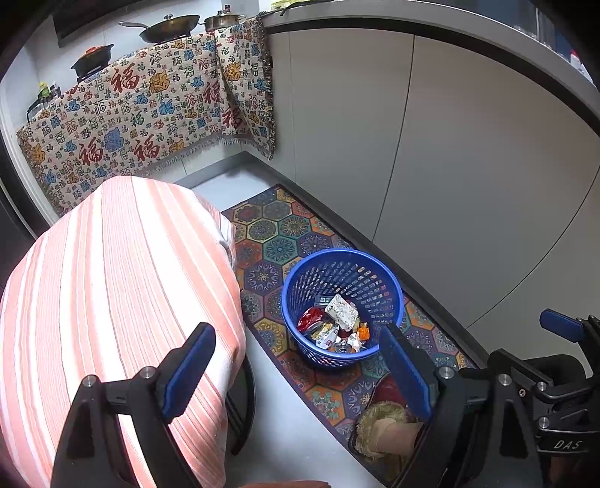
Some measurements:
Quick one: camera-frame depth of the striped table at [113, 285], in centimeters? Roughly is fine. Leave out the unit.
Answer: 22
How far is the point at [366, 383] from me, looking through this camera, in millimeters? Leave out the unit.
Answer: 565
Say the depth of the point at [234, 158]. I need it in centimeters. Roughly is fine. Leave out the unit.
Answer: 118
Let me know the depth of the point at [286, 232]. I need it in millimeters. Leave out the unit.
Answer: 914
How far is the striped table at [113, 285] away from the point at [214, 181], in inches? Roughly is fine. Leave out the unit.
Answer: 42
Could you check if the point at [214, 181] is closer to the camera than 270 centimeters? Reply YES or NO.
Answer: YES
